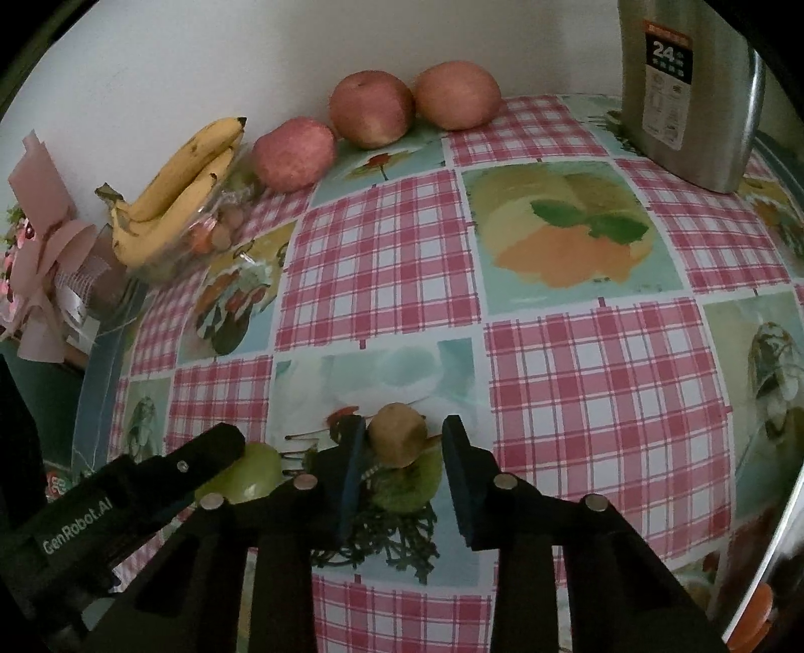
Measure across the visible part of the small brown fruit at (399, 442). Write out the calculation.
Physical span ≈ 2.6 cm
Edge pixels: (391, 403), (405, 466)
Apparent span = sqrt((405 - 391)^2 + (466 - 403)^2) = 65 px
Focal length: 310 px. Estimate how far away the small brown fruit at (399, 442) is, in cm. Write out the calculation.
Distance from the camera = focal length * physical span / apparent span = 310 * 2.6 / 65 = 12.4 cm
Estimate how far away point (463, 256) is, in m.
0.158
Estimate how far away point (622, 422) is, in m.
0.102
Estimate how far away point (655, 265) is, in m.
0.118
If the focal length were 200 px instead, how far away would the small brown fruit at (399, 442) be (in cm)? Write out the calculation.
Distance from the camera = focal length * physical span / apparent span = 200 * 2.6 / 65 = 8.0 cm
